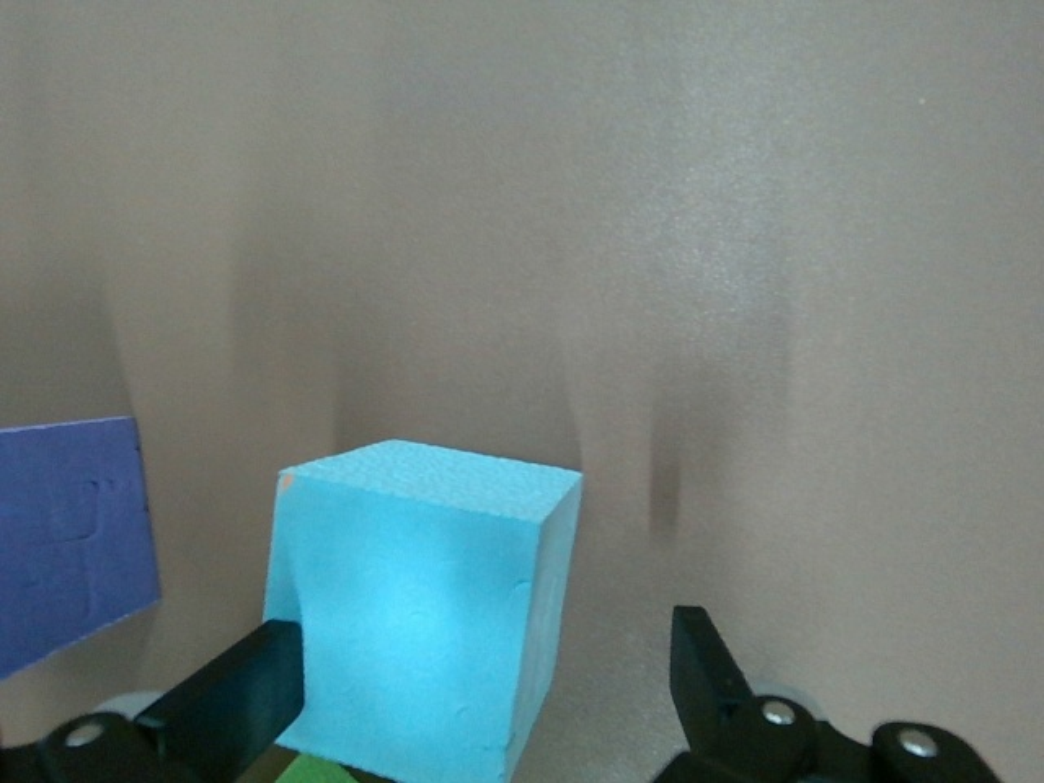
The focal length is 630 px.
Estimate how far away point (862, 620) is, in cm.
17.5
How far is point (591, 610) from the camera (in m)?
0.19
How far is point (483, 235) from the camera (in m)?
0.18
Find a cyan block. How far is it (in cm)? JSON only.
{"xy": [418, 566], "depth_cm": 13.1}
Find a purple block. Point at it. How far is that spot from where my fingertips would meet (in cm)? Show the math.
Where the fingertips would meet: pixel (487, 637), depth ≈ 16.4 cm
Purple block: pixel (77, 558), depth ≈ 18.0 cm
Ahead = object depth − fingertip depth = 18.0 − 16.4 = 1.6 cm
Right of the fingertips ≈ -11.9 cm
Down from the fingertips ≈ -1.6 cm
Total distance = √(ahead² + right² + down²) = √(1.6² + (-11.9)² + (-1.6)²) = 12.1 cm
